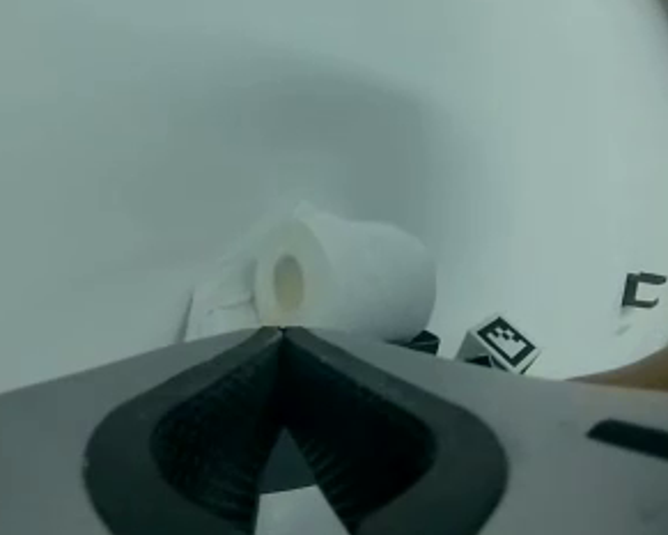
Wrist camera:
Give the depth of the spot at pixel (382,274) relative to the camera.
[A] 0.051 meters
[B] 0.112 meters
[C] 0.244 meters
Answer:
[C]
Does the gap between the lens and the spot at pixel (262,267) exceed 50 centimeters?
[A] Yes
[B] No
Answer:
[B]
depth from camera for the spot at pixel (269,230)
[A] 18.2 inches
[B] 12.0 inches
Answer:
[B]
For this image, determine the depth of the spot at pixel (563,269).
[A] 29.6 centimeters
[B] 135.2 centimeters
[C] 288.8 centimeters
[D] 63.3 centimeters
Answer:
[D]
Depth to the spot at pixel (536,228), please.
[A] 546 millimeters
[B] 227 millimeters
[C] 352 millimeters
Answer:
[A]
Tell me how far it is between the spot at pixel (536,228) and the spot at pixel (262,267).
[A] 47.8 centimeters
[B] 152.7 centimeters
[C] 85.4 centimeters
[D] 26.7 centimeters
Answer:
[A]
